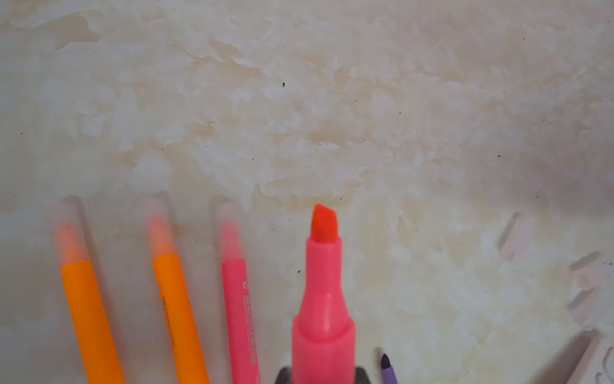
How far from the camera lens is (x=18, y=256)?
0.20 m

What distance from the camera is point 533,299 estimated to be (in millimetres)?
244

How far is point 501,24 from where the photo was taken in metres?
0.35

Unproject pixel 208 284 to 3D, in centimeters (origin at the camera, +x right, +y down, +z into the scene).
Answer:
(-6.2, 5.5, 20.7)

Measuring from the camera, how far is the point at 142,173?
226 mm

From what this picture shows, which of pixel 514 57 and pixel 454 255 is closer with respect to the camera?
pixel 454 255

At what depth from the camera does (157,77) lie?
0.26 m

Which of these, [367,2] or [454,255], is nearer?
[454,255]

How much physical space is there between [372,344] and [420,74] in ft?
0.75

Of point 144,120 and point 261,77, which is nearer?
point 144,120

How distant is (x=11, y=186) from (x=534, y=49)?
0.48 meters

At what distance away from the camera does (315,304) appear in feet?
0.26

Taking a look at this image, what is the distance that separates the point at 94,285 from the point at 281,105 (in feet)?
0.56

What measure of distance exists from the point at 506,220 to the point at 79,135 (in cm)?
32.9

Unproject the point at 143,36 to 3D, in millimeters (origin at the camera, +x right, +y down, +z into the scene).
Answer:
(-128, -115, 266)

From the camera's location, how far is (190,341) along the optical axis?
18.5 cm

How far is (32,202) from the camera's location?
208mm

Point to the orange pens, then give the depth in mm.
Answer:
(95,343), 176 mm

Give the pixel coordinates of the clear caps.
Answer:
[517, 238]
